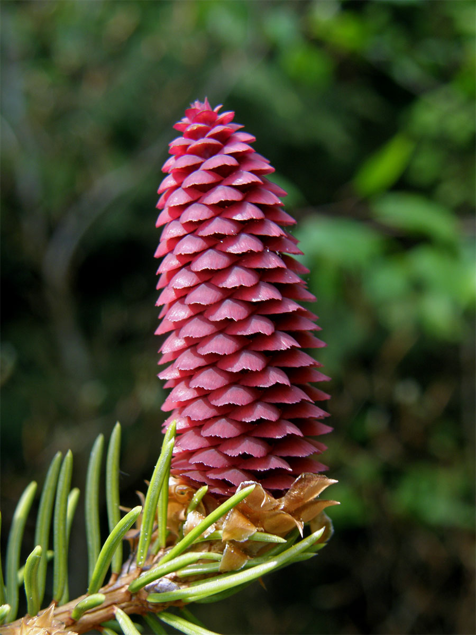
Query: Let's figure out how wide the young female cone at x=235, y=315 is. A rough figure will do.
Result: It measures about 2 cm.
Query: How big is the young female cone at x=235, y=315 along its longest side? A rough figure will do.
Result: It's 5 cm long.
